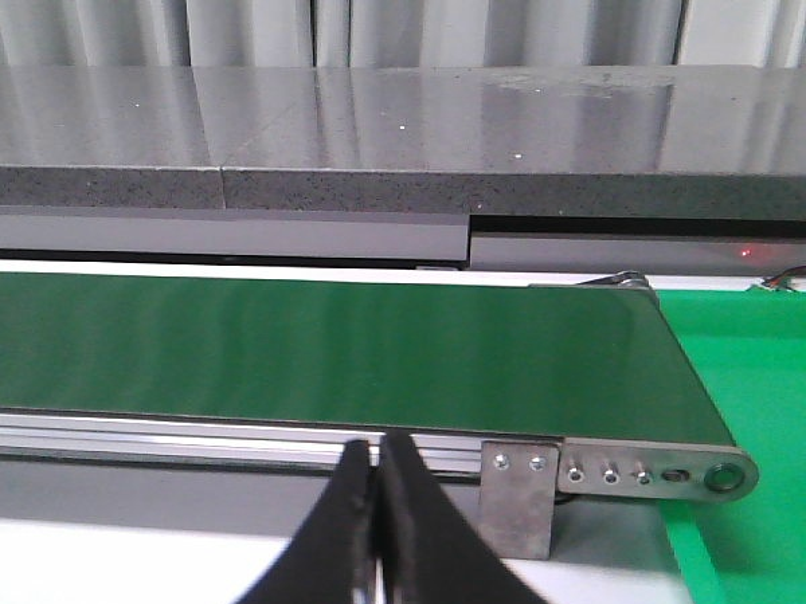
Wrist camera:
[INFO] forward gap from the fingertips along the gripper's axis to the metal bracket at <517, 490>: 14.6 cm
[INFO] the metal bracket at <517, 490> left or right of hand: right
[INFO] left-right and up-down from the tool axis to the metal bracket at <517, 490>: 6.2 cm right and 10.8 cm down
